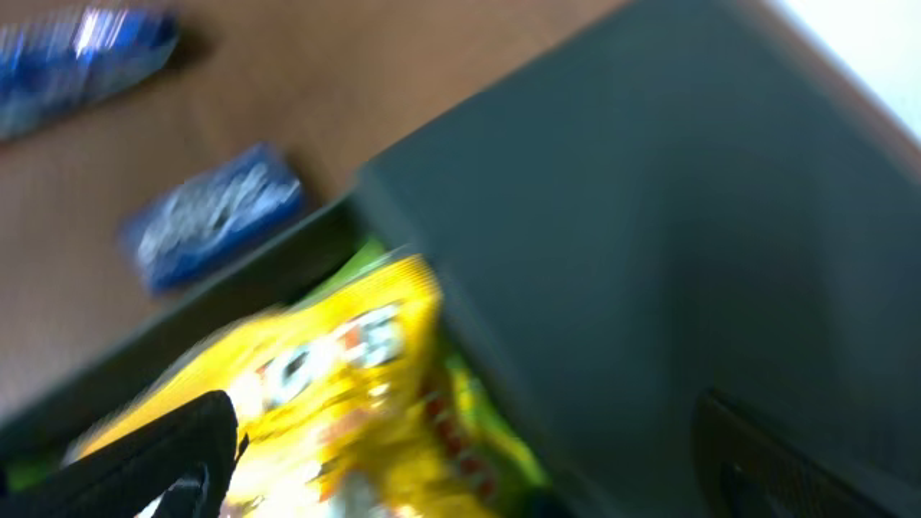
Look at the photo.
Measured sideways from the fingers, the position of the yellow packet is 4.4 centimetres to the left.
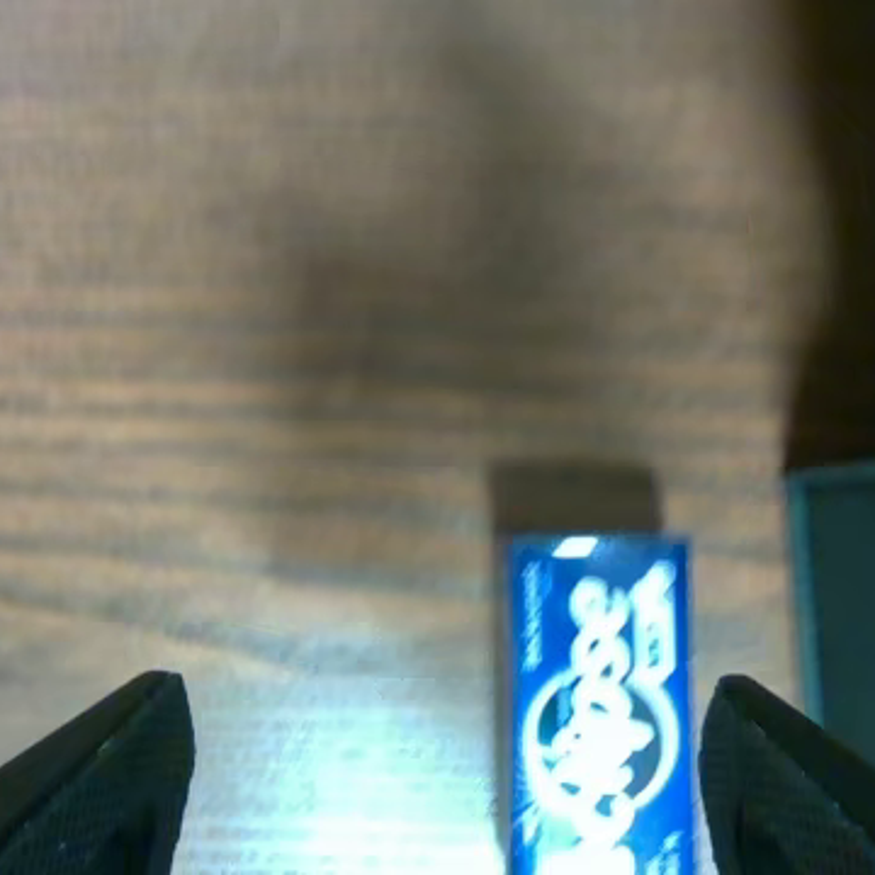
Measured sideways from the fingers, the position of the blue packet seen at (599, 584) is 3.3 centimetres to the right.
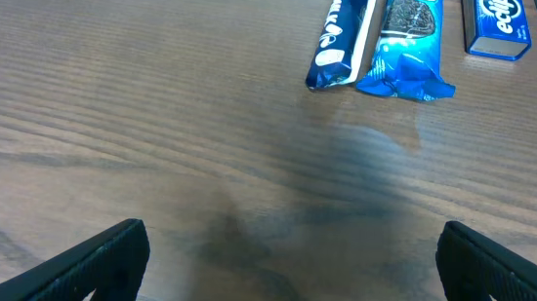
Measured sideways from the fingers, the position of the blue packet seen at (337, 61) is 3.1 centimetres to the right.
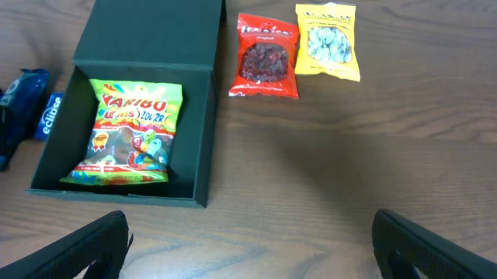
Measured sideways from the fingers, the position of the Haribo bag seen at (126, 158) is 16.7 centimetres to the left.
